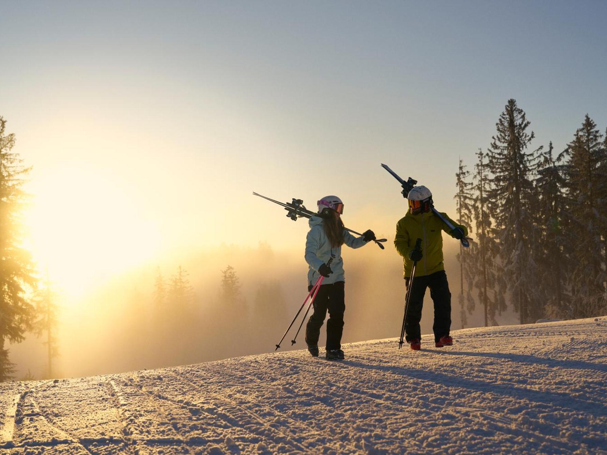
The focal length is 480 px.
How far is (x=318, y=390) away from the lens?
4260 mm

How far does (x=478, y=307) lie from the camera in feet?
201

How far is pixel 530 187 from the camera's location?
109 ft

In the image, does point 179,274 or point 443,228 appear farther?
point 179,274

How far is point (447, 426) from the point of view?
117 inches

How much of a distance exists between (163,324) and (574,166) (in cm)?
5997

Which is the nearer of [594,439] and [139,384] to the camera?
[594,439]

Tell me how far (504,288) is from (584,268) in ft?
30.4

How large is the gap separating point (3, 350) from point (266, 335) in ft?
187

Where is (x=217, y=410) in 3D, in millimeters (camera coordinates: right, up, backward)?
(-703, -1490, -3928)

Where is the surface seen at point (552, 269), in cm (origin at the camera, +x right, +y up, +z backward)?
(1895, -320, -3626)

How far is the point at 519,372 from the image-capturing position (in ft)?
13.9

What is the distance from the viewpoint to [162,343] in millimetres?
72603

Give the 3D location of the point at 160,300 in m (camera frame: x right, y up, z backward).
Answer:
(-22.60, -11.61, -76.31)

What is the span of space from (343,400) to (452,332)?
19.1 ft

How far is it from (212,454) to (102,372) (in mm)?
64264

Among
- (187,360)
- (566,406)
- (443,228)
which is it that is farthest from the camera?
(187,360)

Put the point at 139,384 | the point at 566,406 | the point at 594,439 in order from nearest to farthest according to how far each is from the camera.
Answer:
the point at 594,439 → the point at 566,406 → the point at 139,384

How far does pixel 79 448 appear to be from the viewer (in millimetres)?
3230

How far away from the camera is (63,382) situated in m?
6.68

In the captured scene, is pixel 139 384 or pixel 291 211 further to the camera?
pixel 291 211

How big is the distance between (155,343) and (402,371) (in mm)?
73784

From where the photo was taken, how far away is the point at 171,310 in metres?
75.0
